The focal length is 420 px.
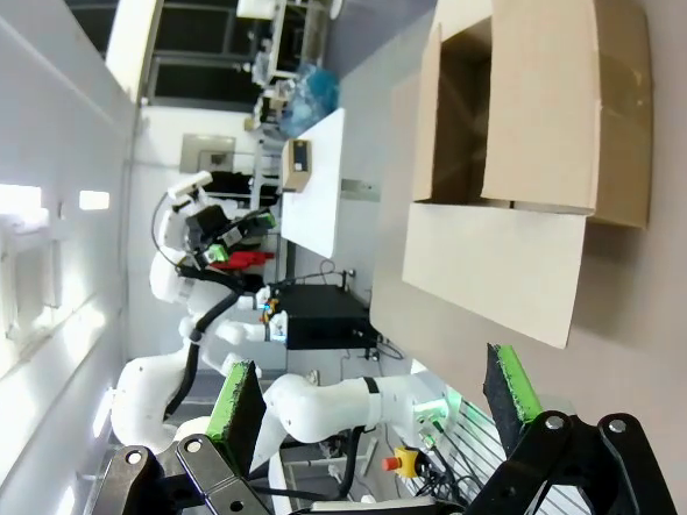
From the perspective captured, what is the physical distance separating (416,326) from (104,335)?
4053 mm

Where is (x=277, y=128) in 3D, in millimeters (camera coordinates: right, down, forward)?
(-750, -1467, 4638)

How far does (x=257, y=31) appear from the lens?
15.872 ft

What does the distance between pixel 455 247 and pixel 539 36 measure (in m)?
0.274

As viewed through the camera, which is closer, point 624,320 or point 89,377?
point 624,320

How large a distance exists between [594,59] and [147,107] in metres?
5.341

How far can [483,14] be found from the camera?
47.8 cm

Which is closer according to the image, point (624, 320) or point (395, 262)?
point (624, 320)

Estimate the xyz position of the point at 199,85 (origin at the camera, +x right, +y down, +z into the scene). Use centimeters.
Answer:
(-180.1, -215.1, 480.6)

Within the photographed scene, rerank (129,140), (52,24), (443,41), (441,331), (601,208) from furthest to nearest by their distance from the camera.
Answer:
(129,140) → (52,24) → (441,331) → (443,41) → (601,208)

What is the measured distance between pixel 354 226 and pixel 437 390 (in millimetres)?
2655

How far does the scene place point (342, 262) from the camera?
3.716m

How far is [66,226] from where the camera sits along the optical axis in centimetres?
292.0

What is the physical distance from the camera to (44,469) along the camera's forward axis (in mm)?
2111

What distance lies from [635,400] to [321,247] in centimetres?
141.6

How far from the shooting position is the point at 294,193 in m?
2.199

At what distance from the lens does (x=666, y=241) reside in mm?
332

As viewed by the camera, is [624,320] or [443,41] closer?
[624,320]

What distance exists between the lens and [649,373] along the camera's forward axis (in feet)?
1.114

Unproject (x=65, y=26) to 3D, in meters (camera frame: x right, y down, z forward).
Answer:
(-2.130, -1.774, 2.396)

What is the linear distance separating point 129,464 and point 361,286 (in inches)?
126.20

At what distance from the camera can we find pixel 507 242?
16.75 inches

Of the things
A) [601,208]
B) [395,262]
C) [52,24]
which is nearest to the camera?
[601,208]
